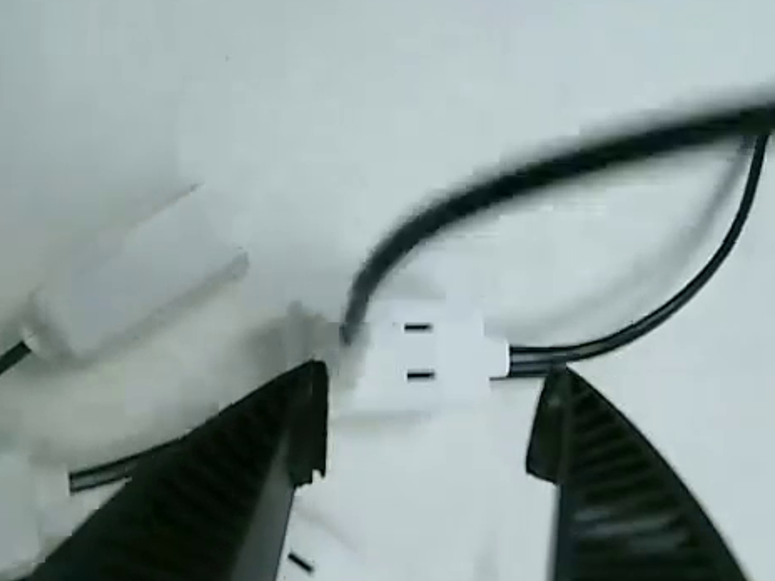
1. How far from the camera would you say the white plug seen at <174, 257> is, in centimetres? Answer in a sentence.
From where the picture was taken, the white plug seen at <174, 257> is about 17.2 centimetres away.
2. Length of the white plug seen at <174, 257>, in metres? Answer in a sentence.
Physically, the white plug seen at <174, 257> is about 0.050 metres in length.
